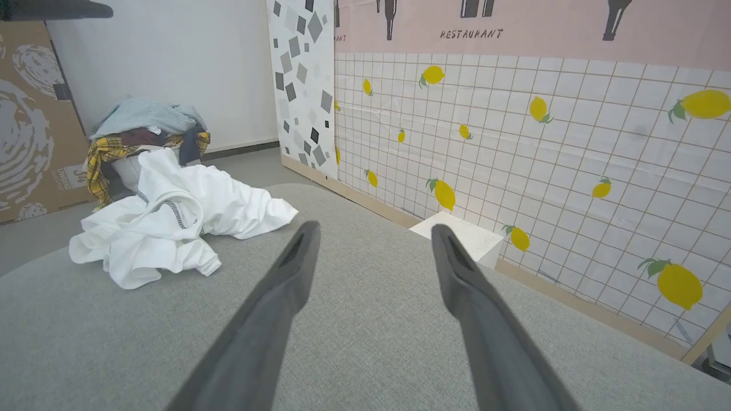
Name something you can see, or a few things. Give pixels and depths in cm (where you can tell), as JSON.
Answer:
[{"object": "cardboard box", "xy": [34, 115]}, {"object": "garment", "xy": [171, 228], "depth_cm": 32.7}]

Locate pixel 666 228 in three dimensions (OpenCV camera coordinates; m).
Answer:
(0.618, 0.049, 0.551)

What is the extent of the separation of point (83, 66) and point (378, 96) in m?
1.39

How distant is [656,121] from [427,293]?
1.963 feet

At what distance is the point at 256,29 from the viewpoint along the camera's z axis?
1637 millimetres

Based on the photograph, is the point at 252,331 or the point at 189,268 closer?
the point at 252,331

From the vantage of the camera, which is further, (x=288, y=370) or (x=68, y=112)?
(x=68, y=112)

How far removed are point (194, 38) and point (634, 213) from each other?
1.96 meters

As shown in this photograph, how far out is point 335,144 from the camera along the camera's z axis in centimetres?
126.8

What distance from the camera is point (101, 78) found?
128.7 cm

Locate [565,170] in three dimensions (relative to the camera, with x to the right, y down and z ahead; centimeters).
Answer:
(47.5, -7.9, 66.0)

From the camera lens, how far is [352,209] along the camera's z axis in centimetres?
49.4

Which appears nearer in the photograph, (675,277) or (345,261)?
(345,261)

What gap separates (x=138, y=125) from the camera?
1.12 meters

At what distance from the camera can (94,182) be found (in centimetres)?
112.9

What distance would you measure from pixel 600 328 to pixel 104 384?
45.2 cm

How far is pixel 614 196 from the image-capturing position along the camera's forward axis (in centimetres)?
60.3

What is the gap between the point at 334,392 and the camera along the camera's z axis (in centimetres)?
20.8
